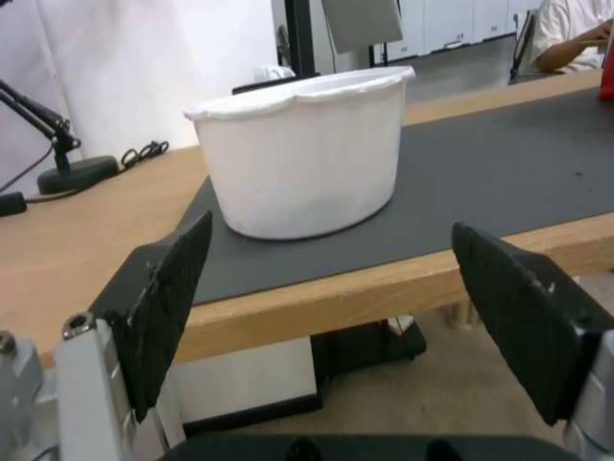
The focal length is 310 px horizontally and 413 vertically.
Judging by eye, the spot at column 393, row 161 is 32.0 cm from the camera.
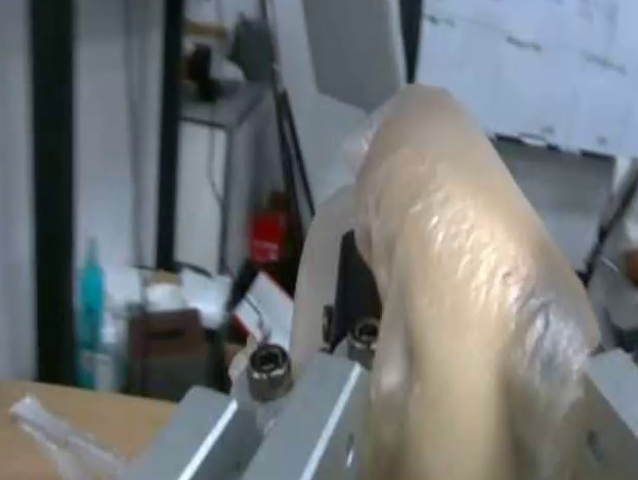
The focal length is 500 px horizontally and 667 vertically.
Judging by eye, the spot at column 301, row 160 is 283.5 cm from the camera.
